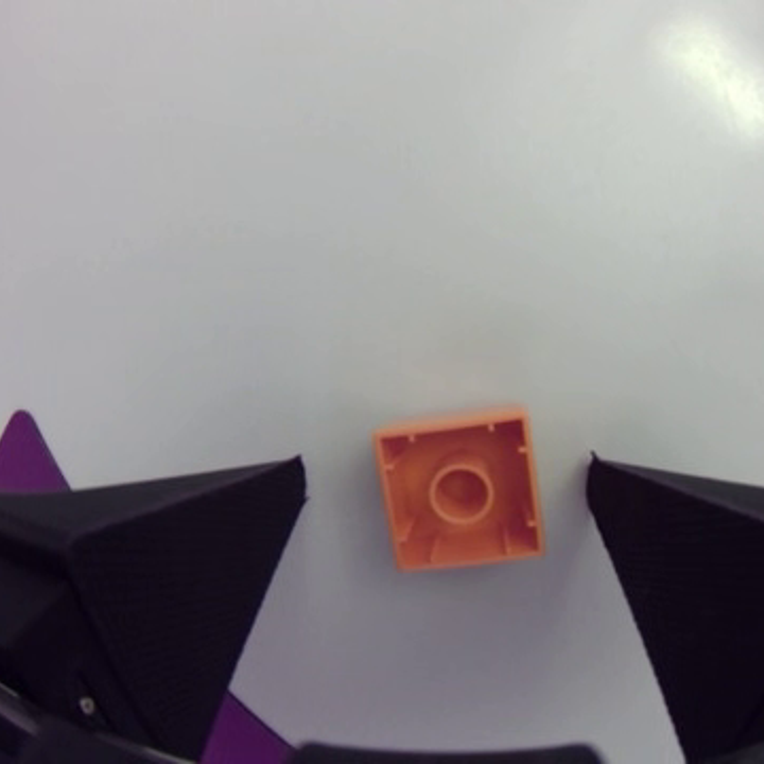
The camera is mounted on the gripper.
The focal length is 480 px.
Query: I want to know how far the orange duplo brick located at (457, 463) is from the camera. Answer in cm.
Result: 9.4 cm from the camera.
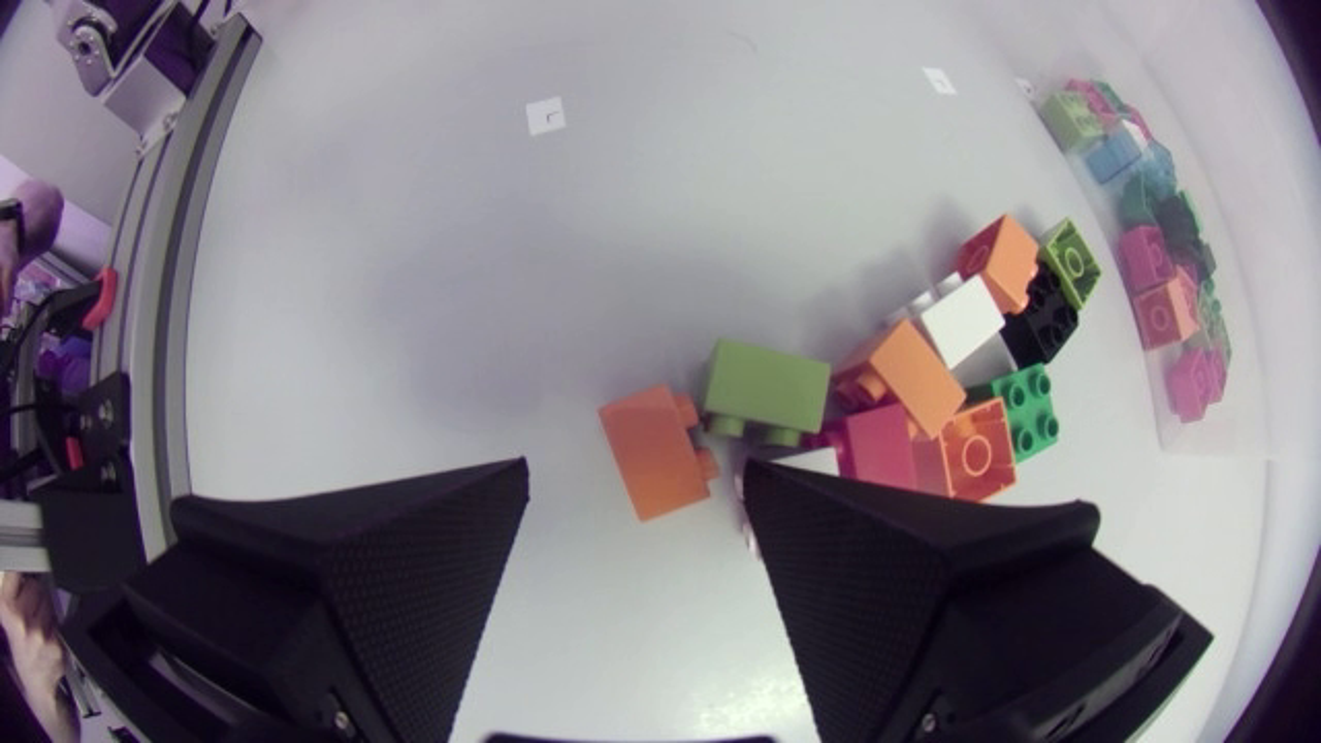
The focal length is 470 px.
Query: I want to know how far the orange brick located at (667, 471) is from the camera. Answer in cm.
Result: 11.4 cm from the camera.
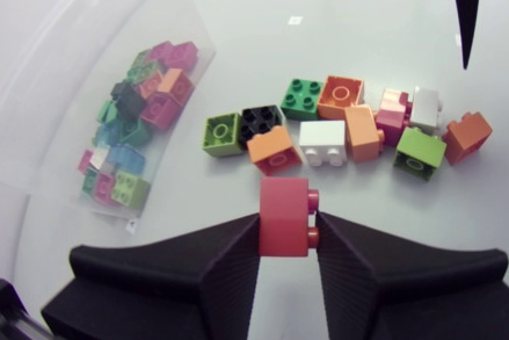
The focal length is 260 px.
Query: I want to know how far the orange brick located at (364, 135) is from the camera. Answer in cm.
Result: 17.2 cm from the camera.
